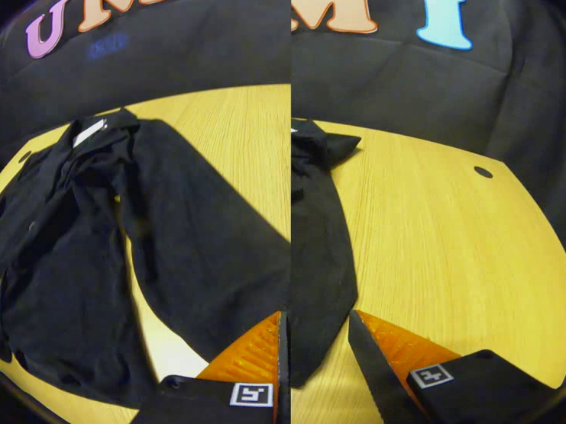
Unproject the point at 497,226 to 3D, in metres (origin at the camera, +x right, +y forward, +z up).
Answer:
(0.392, 0.336, -0.020)

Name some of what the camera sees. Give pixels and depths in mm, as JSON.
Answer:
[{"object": "garment", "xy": [321, 252], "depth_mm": 292}]

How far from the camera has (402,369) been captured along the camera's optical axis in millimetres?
64

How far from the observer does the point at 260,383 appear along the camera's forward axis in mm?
59

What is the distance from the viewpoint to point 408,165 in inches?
19.21

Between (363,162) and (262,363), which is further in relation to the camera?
(363,162)

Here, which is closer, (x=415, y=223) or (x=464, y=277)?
(x=464, y=277)

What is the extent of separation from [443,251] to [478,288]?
83mm

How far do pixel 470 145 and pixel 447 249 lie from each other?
487 millimetres

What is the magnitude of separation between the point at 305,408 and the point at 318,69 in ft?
2.739

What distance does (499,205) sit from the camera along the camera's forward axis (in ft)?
1.265

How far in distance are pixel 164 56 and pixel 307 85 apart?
50.1 cm

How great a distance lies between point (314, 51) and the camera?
608mm

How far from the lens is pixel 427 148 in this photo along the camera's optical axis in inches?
22.22

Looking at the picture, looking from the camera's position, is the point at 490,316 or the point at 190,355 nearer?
the point at 190,355

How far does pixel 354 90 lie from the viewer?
0.628m

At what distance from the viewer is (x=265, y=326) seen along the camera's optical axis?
4.39 inches

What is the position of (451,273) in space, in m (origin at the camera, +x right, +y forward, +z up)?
(0.224, 0.269, -0.087)
